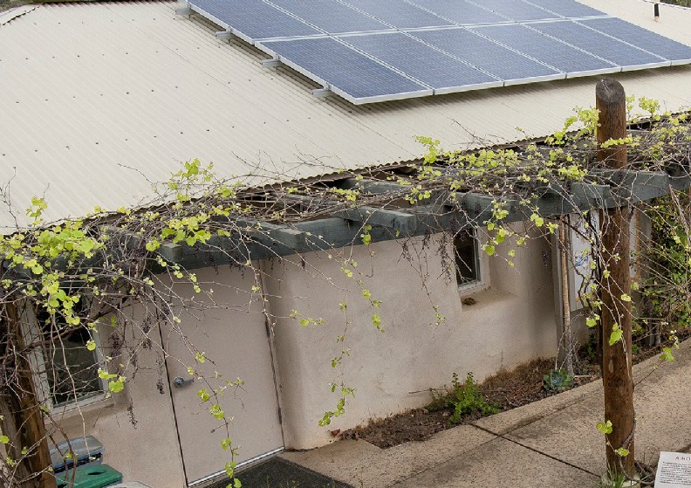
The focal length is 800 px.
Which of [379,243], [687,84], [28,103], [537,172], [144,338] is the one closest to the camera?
[144,338]

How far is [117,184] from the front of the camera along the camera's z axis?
235 inches

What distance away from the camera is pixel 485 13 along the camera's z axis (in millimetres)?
10596

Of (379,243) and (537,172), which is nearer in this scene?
(537,172)

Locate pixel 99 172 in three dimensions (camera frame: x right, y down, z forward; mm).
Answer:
(-1856, -538, 6082)

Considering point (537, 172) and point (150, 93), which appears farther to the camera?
point (150, 93)

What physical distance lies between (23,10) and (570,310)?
22.5 feet

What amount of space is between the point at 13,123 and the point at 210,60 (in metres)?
2.31

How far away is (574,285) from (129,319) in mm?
6232

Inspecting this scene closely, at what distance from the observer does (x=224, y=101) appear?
7512mm

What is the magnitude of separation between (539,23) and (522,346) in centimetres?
427

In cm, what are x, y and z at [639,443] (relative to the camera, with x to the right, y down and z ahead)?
(275, 186, 743)

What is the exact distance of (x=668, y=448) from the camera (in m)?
7.31

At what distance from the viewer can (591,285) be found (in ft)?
20.9

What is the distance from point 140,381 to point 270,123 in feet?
8.31

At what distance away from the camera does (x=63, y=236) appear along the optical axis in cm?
429

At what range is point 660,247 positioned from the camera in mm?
9885

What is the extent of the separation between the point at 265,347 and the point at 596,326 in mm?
3770

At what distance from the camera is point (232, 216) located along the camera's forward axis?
5089mm

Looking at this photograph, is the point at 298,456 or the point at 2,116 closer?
the point at 2,116

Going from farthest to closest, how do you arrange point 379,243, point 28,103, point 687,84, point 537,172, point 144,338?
point 687,84, point 379,243, point 28,103, point 537,172, point 144,338

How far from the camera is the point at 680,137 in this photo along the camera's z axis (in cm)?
624

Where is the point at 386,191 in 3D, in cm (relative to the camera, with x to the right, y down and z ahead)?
(30, -38, 582)
